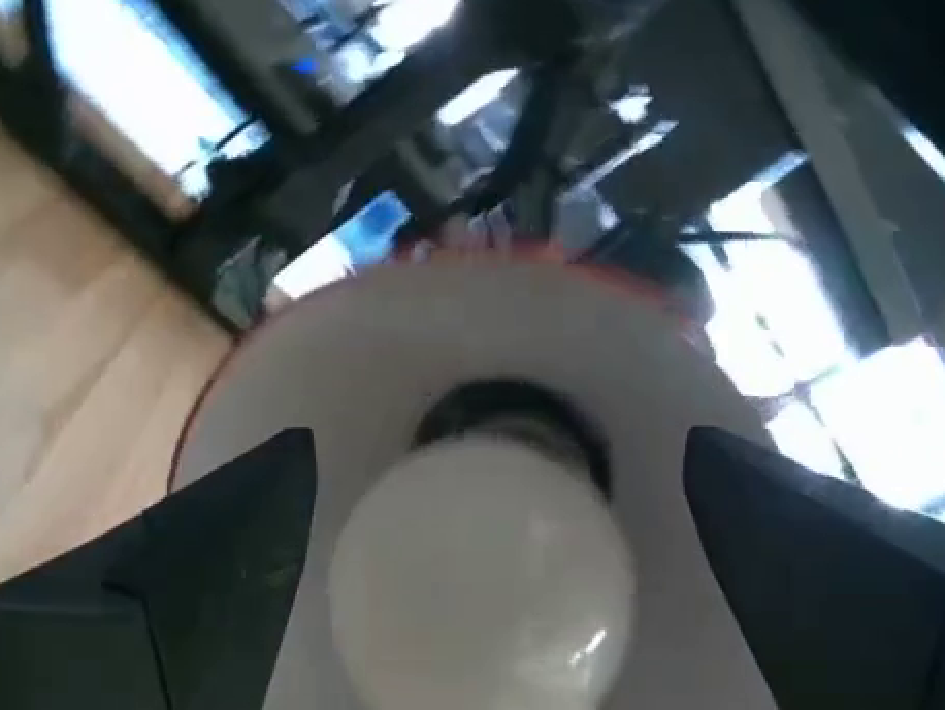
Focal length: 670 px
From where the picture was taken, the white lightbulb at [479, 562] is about 0.121 metres away.
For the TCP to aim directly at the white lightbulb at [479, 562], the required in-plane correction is 0.003 metres left and 0.025 metres down.
